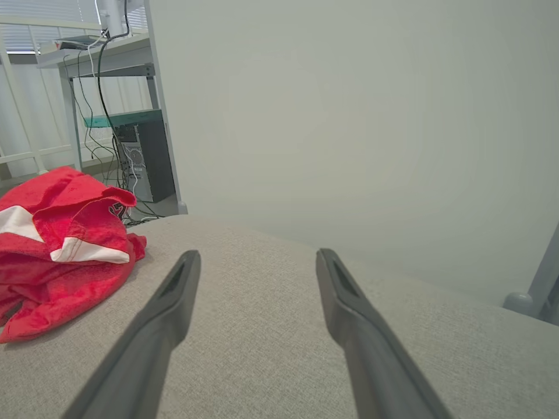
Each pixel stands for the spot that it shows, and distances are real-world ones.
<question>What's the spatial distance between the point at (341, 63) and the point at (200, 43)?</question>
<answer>Just about 16.1 inches.</answer>
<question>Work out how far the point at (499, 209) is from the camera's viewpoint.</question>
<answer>It's roughly 20.7 inches from the lens.</answer>
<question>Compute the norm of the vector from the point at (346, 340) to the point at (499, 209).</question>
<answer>Estimated: 22.7 inches.</answer>
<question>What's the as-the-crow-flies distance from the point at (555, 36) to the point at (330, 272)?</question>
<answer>Around 22.5 inches.</answer>
